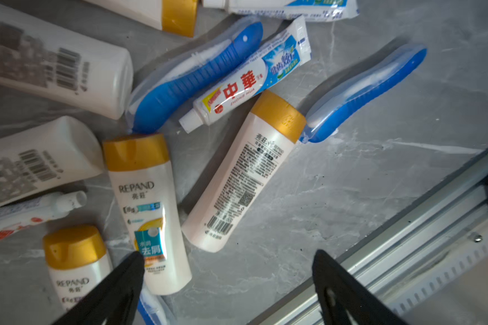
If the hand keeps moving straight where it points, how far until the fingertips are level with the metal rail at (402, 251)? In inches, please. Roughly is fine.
3 inches
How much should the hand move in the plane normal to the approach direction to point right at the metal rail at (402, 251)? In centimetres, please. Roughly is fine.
right 20 centimetres and down 11 centimetres
